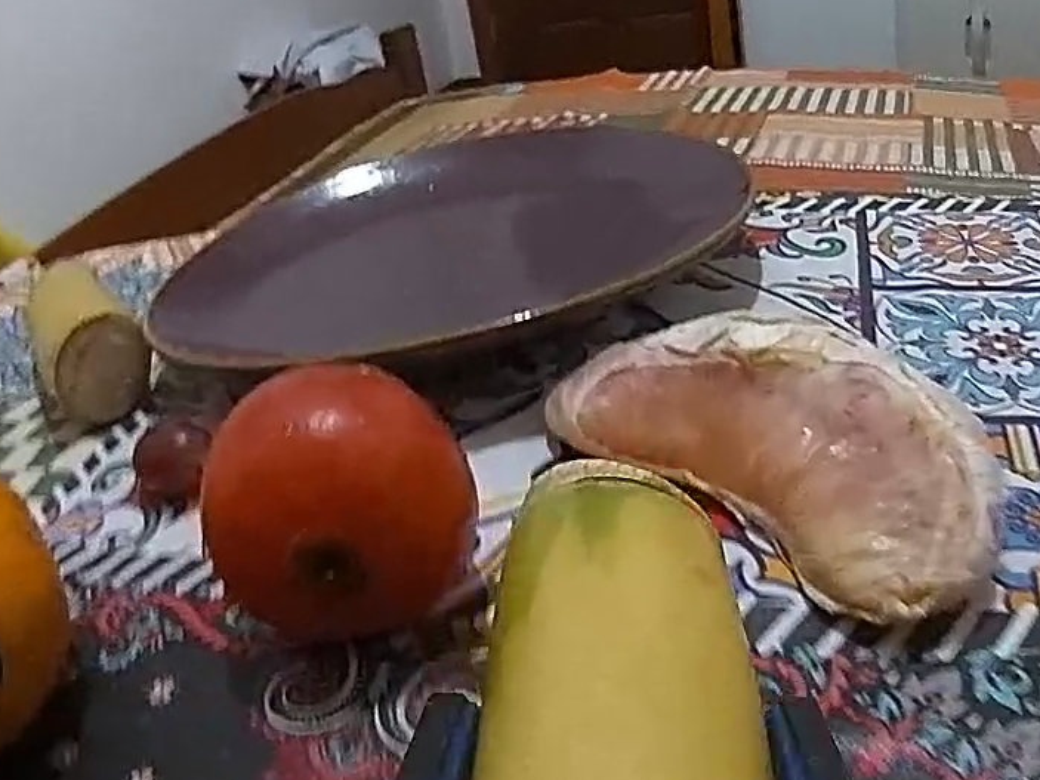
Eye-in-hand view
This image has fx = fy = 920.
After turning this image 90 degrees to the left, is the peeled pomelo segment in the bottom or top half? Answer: Top.
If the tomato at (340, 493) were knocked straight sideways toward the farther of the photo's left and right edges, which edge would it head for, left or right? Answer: Right.
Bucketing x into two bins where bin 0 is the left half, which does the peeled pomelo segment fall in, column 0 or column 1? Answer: Column 1.
